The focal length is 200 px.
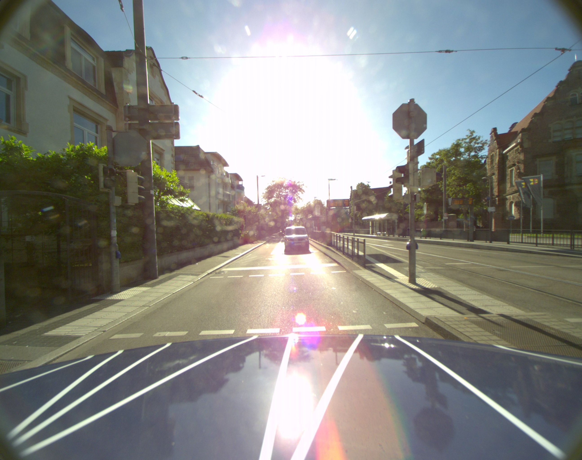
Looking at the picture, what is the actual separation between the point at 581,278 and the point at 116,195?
13181mm

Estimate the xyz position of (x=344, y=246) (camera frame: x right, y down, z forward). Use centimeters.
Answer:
(259, 72, 1014)

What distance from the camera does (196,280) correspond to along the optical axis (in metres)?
6.93

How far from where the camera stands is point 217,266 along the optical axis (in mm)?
9326

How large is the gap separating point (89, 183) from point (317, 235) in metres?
16.2

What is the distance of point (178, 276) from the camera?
288 inches

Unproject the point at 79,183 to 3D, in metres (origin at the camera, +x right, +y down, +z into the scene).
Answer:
(-5.83, -1.34, 5.61)

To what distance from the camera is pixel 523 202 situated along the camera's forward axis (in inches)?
938

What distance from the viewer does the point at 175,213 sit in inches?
320

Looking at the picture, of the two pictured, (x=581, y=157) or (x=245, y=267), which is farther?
(x=581, y=157)

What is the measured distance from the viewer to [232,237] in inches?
642

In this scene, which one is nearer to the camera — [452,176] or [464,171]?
[464,171]

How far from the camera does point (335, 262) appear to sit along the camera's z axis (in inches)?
362

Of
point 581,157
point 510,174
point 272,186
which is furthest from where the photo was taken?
point 272,186

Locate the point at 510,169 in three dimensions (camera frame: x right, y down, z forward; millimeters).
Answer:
(32151, -9265, 30098)

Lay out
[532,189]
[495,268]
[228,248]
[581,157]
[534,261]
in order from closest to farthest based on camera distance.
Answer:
[495,268]
[534,261]
[228,248]
[532,189]
[581,157]

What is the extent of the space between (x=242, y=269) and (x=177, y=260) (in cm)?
265

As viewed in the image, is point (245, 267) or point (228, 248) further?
point (228, 248)

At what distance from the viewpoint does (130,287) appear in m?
5.88

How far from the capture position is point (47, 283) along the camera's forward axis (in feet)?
16.5

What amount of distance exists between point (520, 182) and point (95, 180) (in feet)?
114

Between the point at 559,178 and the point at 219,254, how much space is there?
4021 cm

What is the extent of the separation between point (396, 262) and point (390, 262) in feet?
0.76
